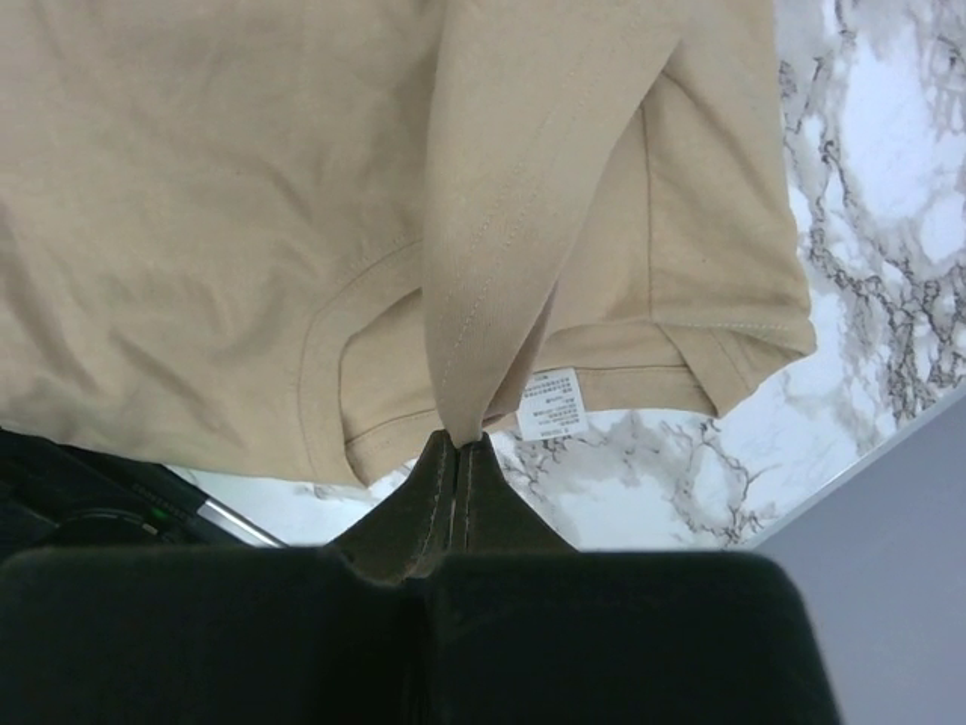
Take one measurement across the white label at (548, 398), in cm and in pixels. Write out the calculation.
True size ≈ 3.3 cm
Endpoints: (544, 371), (555, 437)
Size in pixels = √((555 − 544)² + (437 − 371)²) = 67 px
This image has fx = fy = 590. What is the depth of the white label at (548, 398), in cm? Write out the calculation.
Depth = focal length × true size / size in pixels = 590 × 3.3 / 67 = 29.1 cm
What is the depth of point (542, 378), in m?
0.273
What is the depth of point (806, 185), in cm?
25.1
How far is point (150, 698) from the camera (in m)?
0.029
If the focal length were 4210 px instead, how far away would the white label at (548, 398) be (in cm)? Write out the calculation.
Depth = focal length × true size / size in pixels = 4210 × 3.3 / 67 = 207.4 cm
